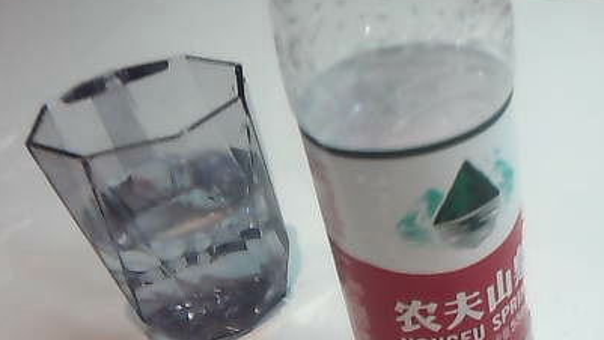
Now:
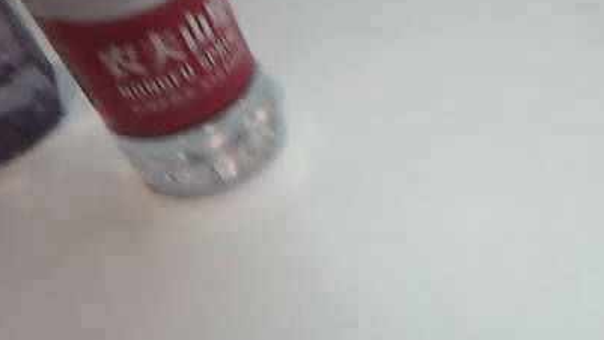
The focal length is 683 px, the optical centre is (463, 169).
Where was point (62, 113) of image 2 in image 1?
[287, 294]
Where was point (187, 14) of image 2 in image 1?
[498, 272]
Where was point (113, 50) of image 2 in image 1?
[414, 303]
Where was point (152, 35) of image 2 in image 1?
[460, 293]
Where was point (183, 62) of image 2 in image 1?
[478, 322]
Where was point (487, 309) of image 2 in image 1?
out of view
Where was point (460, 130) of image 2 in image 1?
out of view
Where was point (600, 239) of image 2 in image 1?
out of view
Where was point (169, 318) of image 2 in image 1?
out of view
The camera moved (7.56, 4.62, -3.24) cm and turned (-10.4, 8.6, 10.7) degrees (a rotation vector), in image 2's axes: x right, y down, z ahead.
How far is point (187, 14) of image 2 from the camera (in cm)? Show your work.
Same point in image 1: (498, 272)
Lens distortion: small
Corrected for the turn = (498, 272) rotated by (10.4, -8.6, -10.7) degrees = (403, 149)
Disparity in x = 403 - 187 = 216 px
Pixels from centre = 403 - 463 = -60 px
Depth = (focal length * move right - pixels from centre * move ahead) / disparity = (683 * 7.56 - (-60) * (-3.24)) / 216 = (5163.48 - 194.4) / 216 = 4969.08 / 216 = 23.0 cm
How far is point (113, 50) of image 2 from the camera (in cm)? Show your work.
Same point in image 1: (414, 303)
Lens distortion: small
Corrected for the turn = (414, 303) rotated by (10.4, -8.6, -10.7) degrees = (326, 196)
Disparity in x = 326 - 113 = 213 px
Pixels from centre = 326 - 463 = -137 px
Depth = (focal length * move right - pixels from centre * move ahead) / disparity = (683 * 7.56 - (-137) * (-3.24)) / 213 = (5163.48 - 443.88) / 213 = 4719.6 / 213 = 22.2 cm
